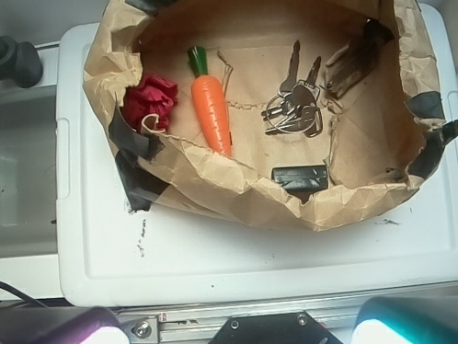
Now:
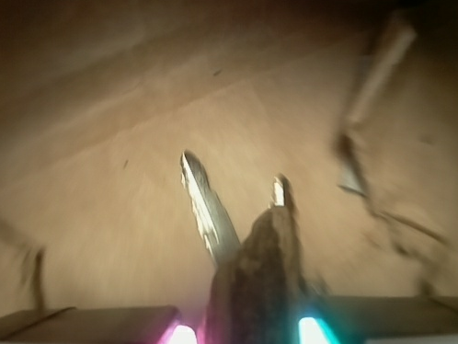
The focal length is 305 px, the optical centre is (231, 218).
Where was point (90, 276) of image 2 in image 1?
[237, 78]
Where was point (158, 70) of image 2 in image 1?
[277, 30]
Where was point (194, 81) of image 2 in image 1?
[286, 37]
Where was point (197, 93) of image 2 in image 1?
[285, 41]
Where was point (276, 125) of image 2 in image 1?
[305, 58]
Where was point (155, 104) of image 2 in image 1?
[272, 39]
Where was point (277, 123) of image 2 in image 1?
[305, 58]
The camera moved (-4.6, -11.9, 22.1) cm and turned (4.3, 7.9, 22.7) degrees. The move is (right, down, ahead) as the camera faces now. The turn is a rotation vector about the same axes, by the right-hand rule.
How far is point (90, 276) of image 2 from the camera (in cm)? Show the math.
In image 1: (237, 78)
Lens distortion: small
Without the rotation = (237, 78) rotated by (-4.3, -7.9, -22.7) degrees = (147, 119)
Shift in y = 119 − 276 = -157 px
Pixels from centre = 119 − 218 = -99 px
Depth = (focal length × move down − pixels from centre × move ahead) ÷ shift = (305 × (-11.9) − (-99) × 22.1) ÷ (-157) = (-3629.5 − (-2187.9)) ÷ (-157) = -1441.6 ÷ (-157) = 9.2 cm
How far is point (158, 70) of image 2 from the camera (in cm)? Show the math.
In image 1: (277, 30)
Lens distortion: too large to triangulate
Depth ≈ 9.3 cm
